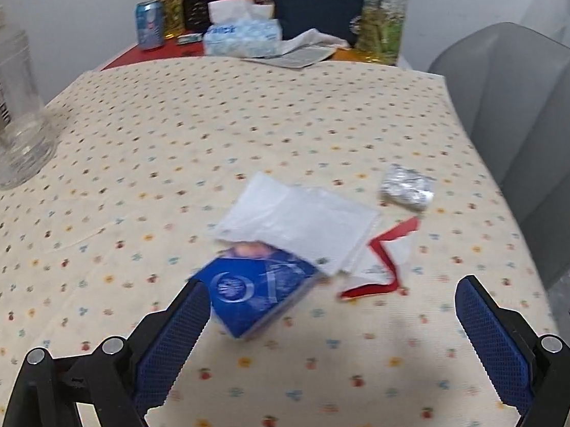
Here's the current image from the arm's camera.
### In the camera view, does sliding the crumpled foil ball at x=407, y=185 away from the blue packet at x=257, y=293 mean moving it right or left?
Right.

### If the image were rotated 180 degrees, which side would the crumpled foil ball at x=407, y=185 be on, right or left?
Left.

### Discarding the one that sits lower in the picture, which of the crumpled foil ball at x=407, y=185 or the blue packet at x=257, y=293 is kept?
The crumpled foil ball.

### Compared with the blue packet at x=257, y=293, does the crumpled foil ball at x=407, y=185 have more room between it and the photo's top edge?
No.

